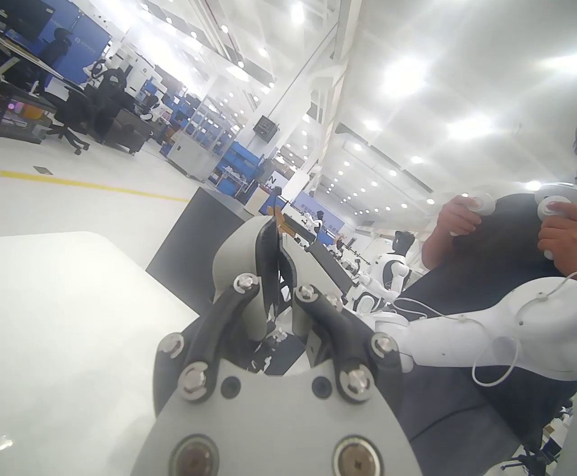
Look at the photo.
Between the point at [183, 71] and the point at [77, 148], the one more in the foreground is the point at [77, 148].
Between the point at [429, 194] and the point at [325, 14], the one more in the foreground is the point at [325, 14].
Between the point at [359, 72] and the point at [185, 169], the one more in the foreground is the point at [359, 72].
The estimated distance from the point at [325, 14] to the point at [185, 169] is 4.16 metres.
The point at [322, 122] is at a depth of 5.68 metres.
